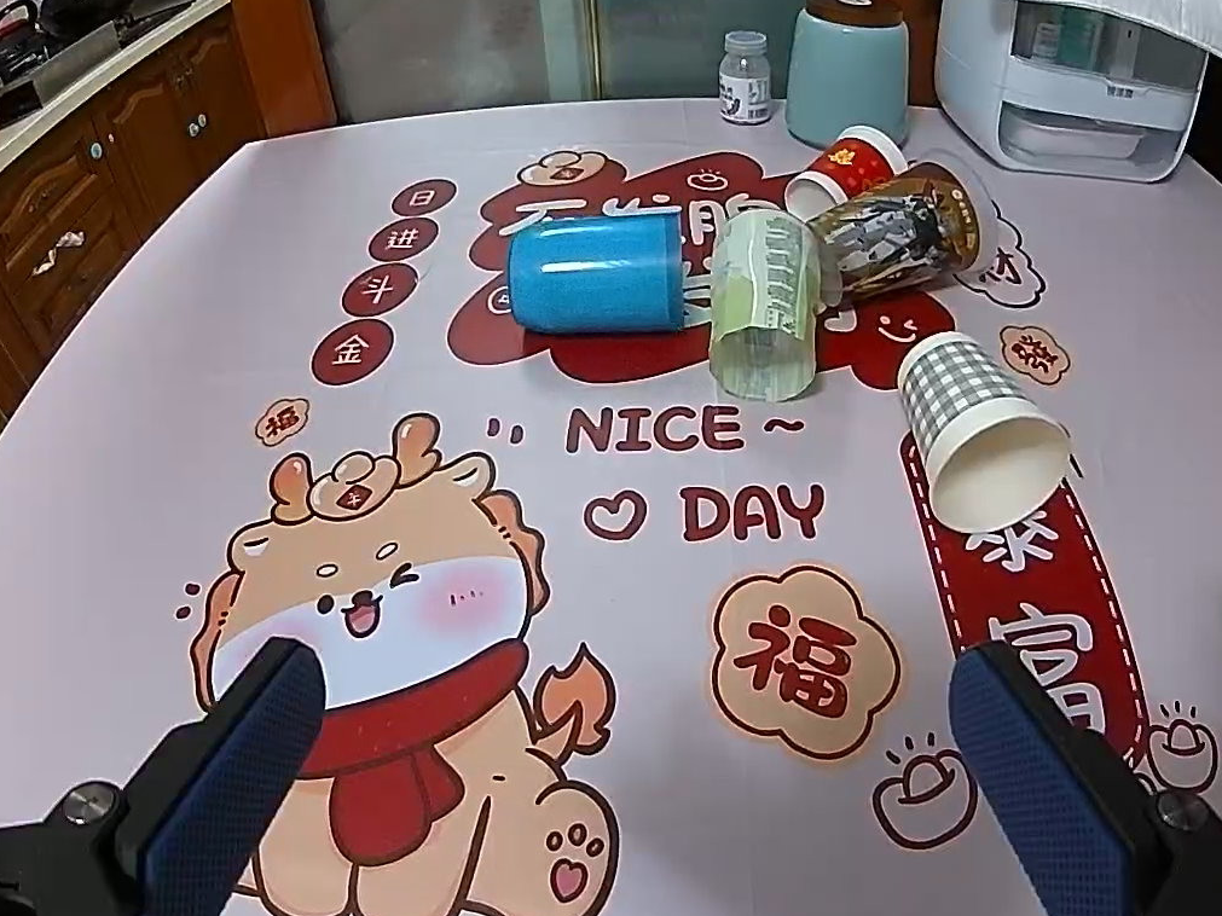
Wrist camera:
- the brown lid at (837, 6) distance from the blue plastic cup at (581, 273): 36.3 cm.
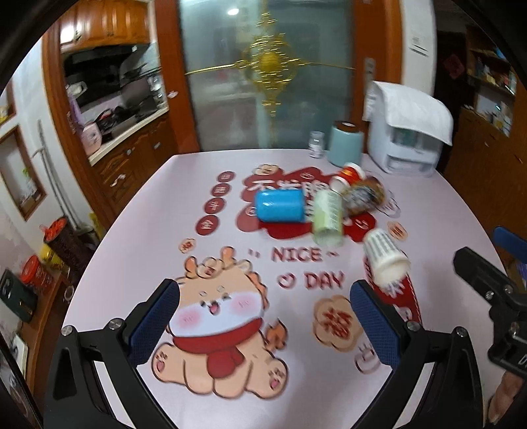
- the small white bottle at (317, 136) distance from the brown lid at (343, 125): 9.8 cm.
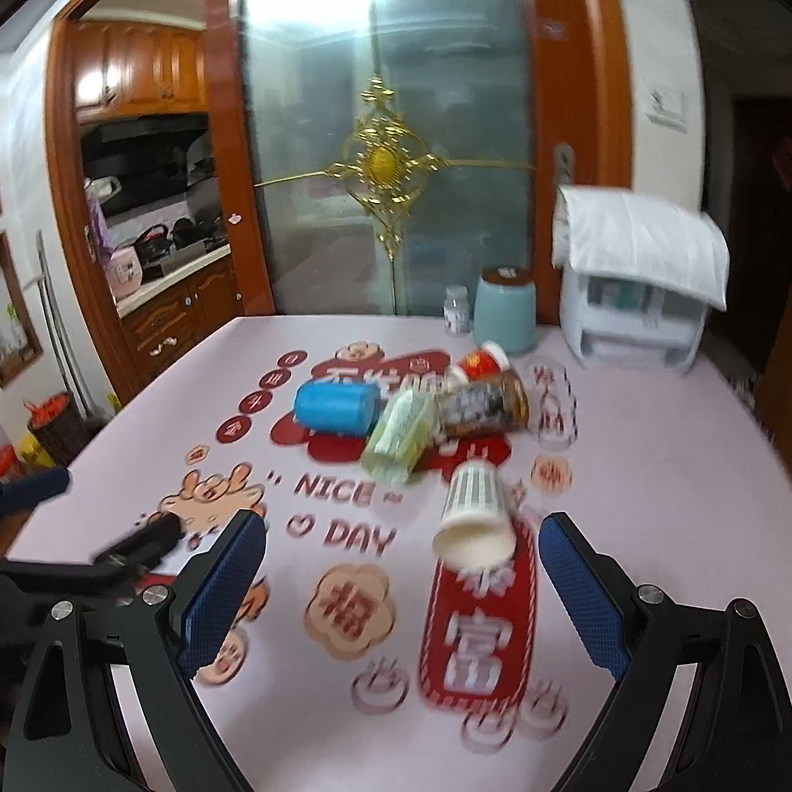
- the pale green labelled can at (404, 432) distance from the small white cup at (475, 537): 13.8 cm.
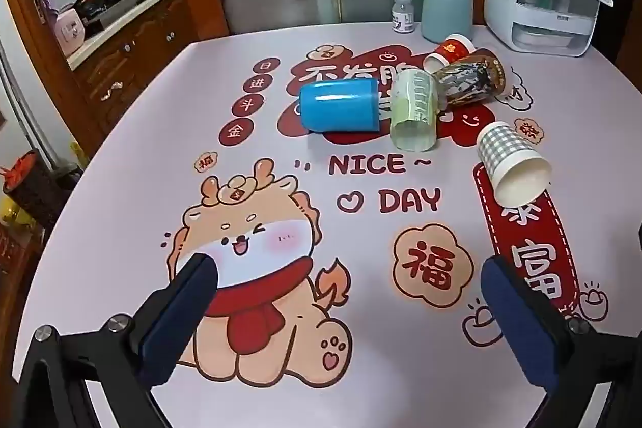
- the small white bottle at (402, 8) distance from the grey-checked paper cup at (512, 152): 46.6 cm.
